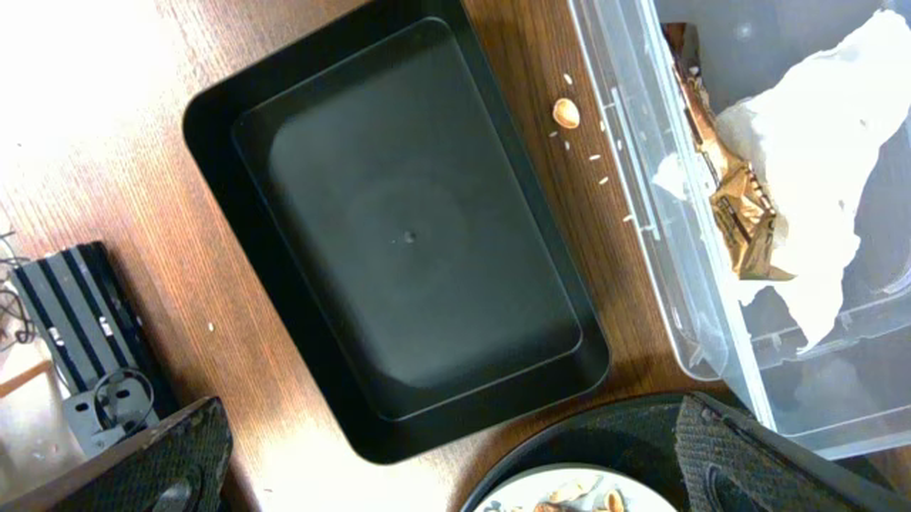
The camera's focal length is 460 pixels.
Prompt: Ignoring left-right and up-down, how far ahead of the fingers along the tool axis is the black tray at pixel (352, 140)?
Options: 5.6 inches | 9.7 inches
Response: 9.7 inches

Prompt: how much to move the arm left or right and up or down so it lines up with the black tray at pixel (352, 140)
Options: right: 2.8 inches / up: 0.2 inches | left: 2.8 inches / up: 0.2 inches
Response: left: 2.8 inches / up: 0.2 inches

